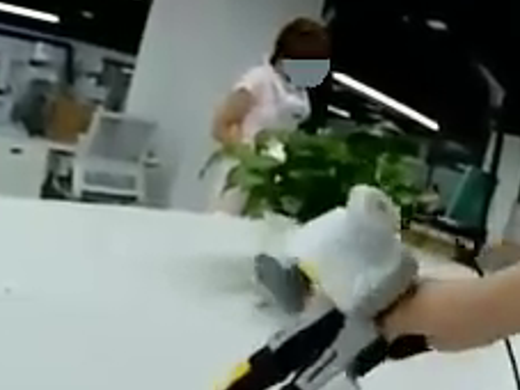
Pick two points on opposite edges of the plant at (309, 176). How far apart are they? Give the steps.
Real span ≈ 32.5 cm
Edges: (230, 176), (413, 176)
Span in the image = 413 - 230 = 183 px
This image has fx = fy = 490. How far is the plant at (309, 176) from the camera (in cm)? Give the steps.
Depth = focal length * real span / span in the image = 490 * 32.5 / 183 = 87.0 cm
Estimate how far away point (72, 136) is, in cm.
298.7
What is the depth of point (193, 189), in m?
2.912
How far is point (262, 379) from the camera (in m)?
0.363
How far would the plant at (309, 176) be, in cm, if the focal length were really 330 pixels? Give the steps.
Depth = focal length * real span / span in the image = 330 * 32.5 / 183 = 58.6 cm
